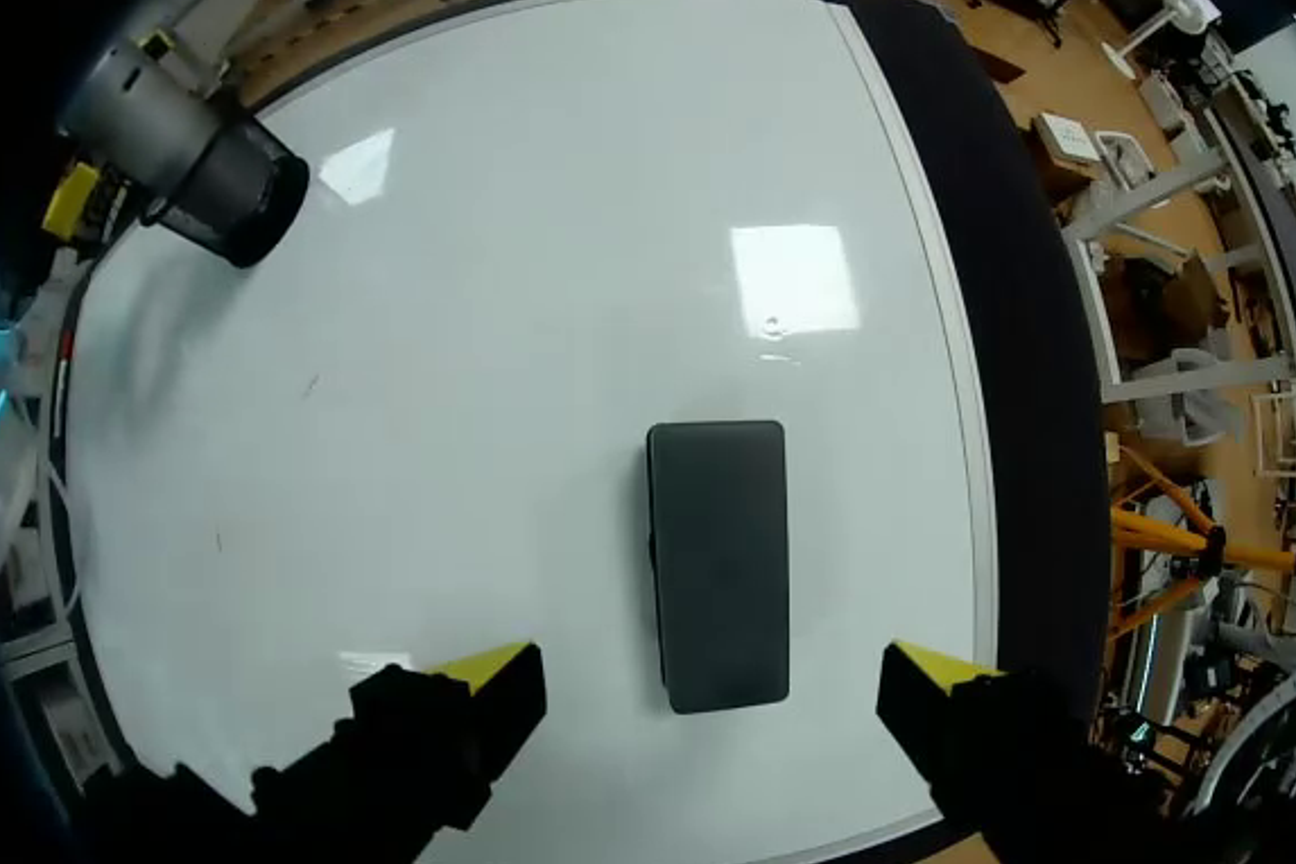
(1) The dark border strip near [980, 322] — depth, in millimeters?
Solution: about 218 mm
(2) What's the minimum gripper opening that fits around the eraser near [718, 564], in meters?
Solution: about 0.046 m
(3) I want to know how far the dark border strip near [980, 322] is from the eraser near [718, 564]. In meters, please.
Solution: about 0.195 m
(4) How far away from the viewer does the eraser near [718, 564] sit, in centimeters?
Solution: about 15.8 cm
